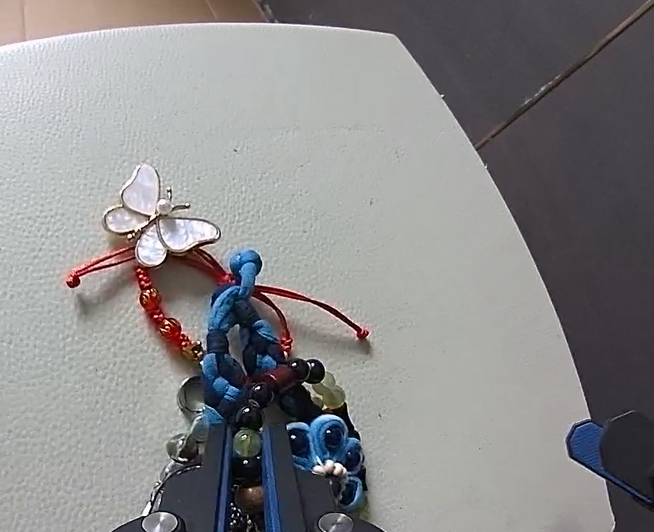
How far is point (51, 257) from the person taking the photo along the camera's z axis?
0.13 m

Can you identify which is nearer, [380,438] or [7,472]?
[7,472]

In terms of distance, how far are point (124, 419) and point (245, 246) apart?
76 mm

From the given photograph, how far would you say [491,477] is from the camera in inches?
6.95

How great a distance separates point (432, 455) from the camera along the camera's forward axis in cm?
16.7

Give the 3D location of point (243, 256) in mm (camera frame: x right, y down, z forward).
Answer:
(-28, -3, 147)

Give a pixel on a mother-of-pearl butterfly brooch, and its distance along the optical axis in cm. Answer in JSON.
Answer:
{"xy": [161, 223], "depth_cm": 14.4}

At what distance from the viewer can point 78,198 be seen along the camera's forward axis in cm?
13.9

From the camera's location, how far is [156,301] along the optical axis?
0.14 m

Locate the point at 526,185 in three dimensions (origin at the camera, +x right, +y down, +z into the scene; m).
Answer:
(0.287, -0.120, 0.587)

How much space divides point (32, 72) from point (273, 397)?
0.17 m

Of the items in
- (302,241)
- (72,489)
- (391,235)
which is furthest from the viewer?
(391,235)

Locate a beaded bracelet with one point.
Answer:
(249, 446)

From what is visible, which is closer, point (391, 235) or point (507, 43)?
point (391, 235)

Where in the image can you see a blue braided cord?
(237, 325)

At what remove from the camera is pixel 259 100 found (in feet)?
0.65

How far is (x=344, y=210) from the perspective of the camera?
7.60 inches

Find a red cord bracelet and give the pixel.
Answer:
(166, 323)

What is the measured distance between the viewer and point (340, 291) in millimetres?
175

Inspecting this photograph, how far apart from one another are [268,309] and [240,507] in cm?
7.0

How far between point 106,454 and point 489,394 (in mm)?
164
